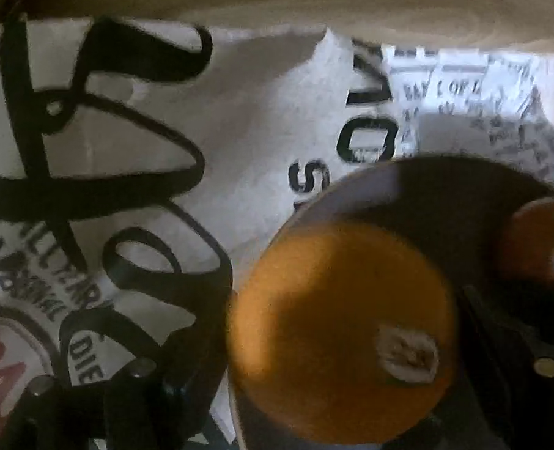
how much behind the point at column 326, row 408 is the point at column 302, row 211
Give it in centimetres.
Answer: 7.4 centimeters
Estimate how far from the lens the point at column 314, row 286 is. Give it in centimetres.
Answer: 8.0 centimeters
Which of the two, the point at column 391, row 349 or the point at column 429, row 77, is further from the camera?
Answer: The point at column 429, row 77
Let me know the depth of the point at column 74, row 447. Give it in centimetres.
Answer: 6.2 centimeters
